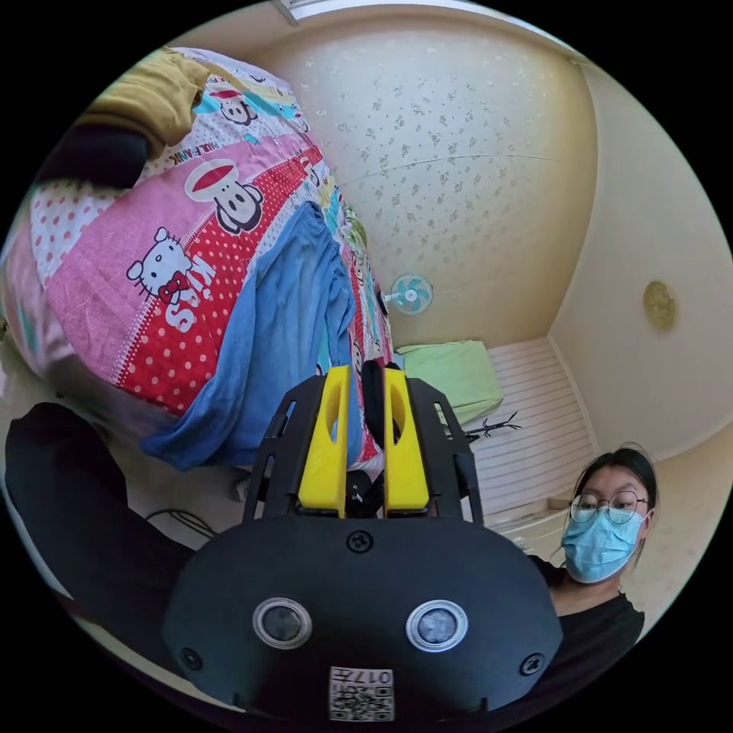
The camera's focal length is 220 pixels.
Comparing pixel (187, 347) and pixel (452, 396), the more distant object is pixel (452, 396).
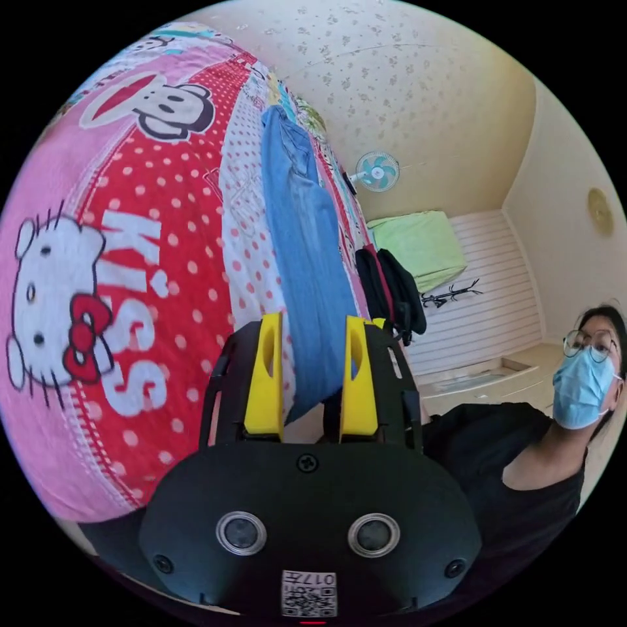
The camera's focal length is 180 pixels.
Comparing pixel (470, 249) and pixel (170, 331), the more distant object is pixel (470, 249).
